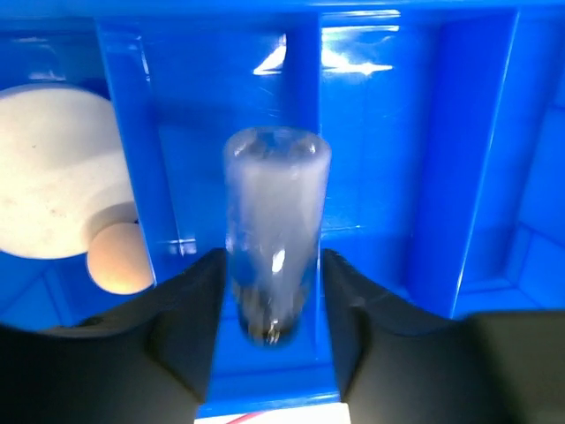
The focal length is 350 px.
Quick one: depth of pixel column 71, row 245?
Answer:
Maybe 18.0cm.
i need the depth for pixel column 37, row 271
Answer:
Approximately 20.7cm.
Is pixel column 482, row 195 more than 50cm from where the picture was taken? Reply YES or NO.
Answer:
NO
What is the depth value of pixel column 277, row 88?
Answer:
19.0cm from the camera.
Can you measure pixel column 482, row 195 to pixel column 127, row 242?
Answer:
Around 22.7cm.
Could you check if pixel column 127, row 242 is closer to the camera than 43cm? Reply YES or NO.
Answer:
YES
